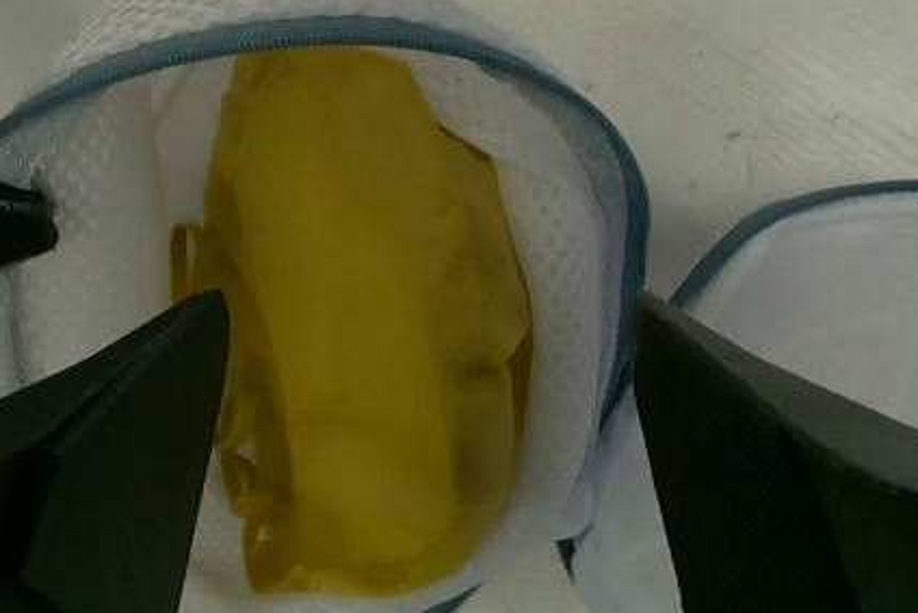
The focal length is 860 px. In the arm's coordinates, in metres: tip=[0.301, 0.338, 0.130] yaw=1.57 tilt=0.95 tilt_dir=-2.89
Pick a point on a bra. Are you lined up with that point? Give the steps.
Bra: at (358, 237)
Where the gripper would land if it went straight down: (465, 275)
Error right in the image ≈ -0.023 m
Error up in the image ≈ 0.008 m
Image right, in the arm's axes = (cos(yaw), sin(yaw)) = (cos(1.57), sin(1.57)) = (0.001, 1.000)
Image up, in the arm's axes = (-sin(yaw), cos(yaw)) = (-1.000, 0.001)
Move = error right × image right + error up × image up = -0.023 × (0.001, 1.000) + 0.008 × (-1.000, 0.001) = (-0.008, -0.023) m
Target = tip + move = (0.301, 0.338) + (-0.008, -0.023) = (0.293, 0.315) m
Distance to move = √((-0.008)² + (-0.023)²) = 0.024 m
Lined up (within 0.02 m)? 0.024 ≥ 0.02, so no
